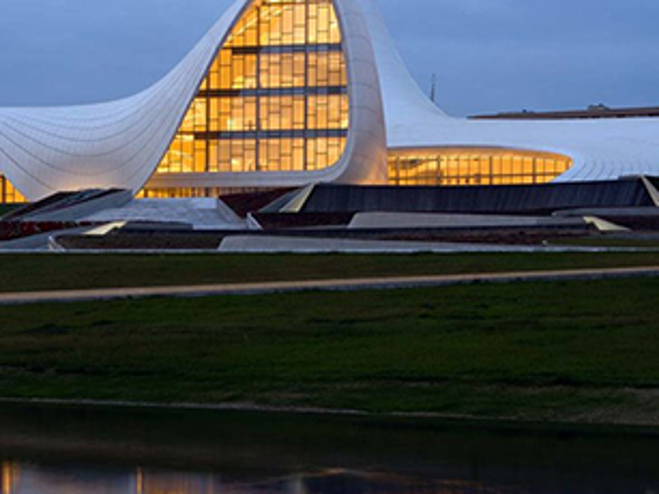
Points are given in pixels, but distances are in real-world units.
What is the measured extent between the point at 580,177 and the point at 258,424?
43.4 meters

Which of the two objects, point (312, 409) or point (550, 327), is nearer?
point (312, 409)

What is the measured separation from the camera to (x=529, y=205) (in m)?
51.4

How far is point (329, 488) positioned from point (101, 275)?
2189cm

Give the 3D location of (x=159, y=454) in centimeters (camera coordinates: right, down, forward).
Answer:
(-163, 199, 1283)

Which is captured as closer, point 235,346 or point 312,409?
point 312,409

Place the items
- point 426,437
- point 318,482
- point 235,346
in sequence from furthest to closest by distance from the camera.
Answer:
point 235,346
point 426,437
point 318,482

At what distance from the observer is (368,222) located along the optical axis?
154 ft

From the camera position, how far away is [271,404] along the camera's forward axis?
1711cm

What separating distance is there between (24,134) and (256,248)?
113 feet

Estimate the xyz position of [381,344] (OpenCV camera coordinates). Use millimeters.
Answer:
(797, 1511, 20727)

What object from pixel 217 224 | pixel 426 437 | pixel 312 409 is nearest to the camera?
pixel 426 437

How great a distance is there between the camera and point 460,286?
88.0 feet

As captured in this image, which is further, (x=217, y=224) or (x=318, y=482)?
(x=217, y=224)

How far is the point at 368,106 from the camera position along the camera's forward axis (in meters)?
66.1

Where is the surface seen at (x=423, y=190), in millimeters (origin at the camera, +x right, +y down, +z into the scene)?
(3651, -2192, 52188)

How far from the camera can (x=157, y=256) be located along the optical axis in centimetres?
3617

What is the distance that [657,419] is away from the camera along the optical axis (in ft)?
50.5

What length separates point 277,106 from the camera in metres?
67.6

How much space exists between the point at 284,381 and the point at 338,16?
163 ft

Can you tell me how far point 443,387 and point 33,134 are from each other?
56.9m

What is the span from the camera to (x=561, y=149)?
207ft

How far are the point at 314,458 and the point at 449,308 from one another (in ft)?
39.0
